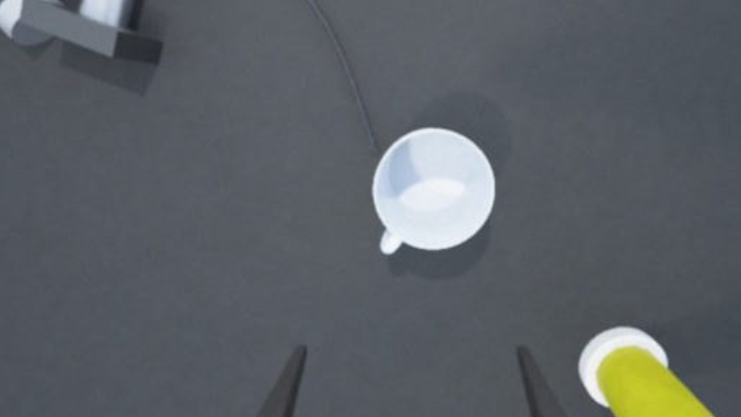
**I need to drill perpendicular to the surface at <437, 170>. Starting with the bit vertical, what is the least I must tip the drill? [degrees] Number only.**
0

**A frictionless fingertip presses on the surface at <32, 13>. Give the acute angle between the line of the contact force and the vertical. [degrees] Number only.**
0

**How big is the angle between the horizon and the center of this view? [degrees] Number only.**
77

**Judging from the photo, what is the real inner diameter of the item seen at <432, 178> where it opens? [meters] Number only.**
0.091

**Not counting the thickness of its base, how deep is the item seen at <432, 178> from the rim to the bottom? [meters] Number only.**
0.100

